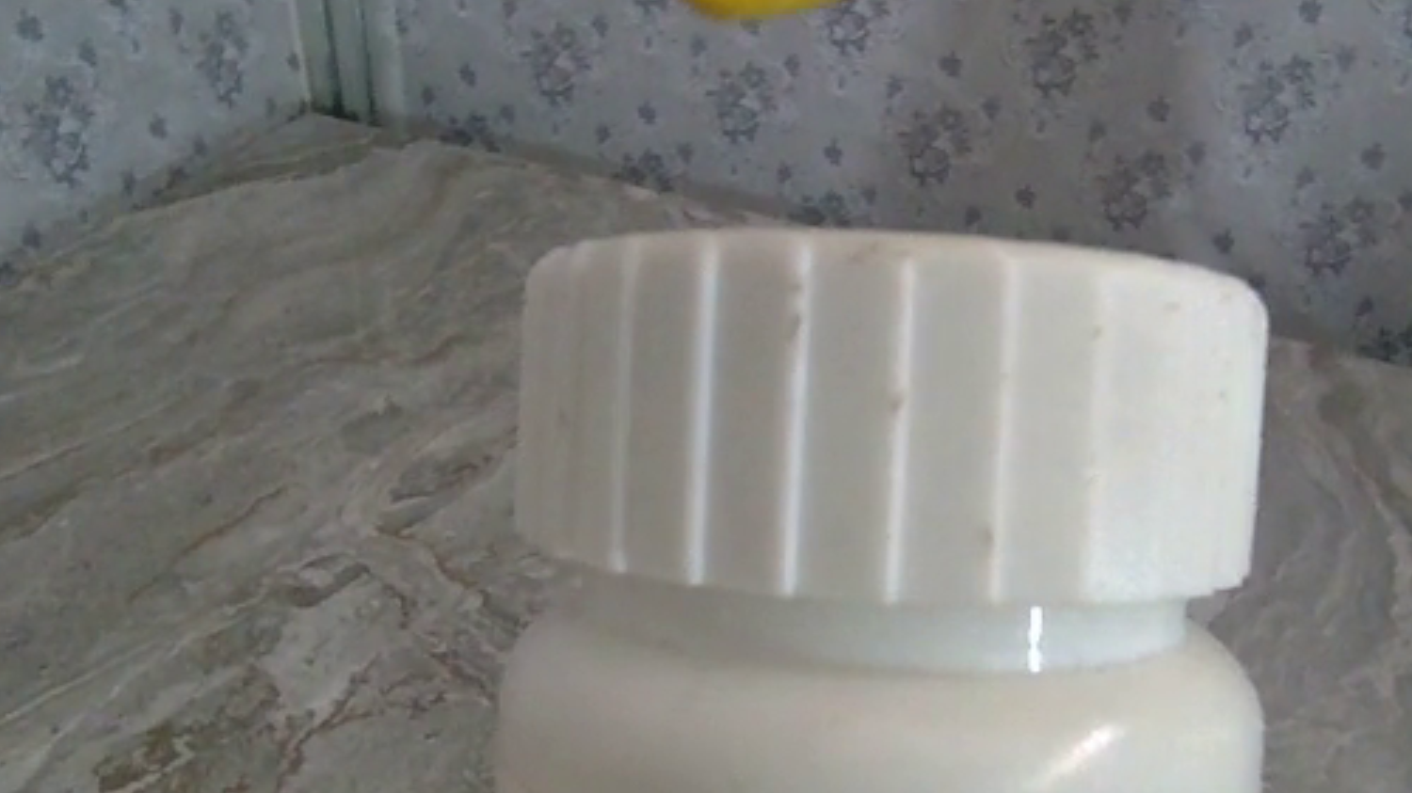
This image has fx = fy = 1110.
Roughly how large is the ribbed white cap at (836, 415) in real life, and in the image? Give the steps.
Actual size ≈ 3.7 cm
Opposite edges: (520, 401), (1256, 434)
Size in pixels = √((1256 - 520)² + (434 - 401)²) = 737 px
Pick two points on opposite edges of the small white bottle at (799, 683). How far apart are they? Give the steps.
Actual size ≈ 3.7 cm
Opposite edges: (510, 681), (1250, 687)
Size in pixels = √((1250 - 510)² + (687 - 681)²) = 740 px
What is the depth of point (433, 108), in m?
0.699
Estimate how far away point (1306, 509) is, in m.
0.463
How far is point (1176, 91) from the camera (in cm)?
59.3
